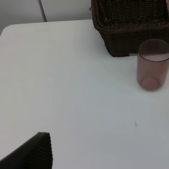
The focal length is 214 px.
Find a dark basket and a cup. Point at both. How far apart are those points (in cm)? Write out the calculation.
Dark basket: at (155, 31), depth ≈ 48.8 cm
Cup: at (154, 64), depth ≈ 39.8 cm
Difference across the image ≈ 8.5 cm
Depth difference = 48.8 − 39.8 = 9.0 cm
Straight-line distance = √(difference across the image² + depth difference²) = √(8.5² + 9.0²) = 12.4 cm
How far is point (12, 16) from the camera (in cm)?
69.0
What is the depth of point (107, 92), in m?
0.483
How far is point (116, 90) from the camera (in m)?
0.487
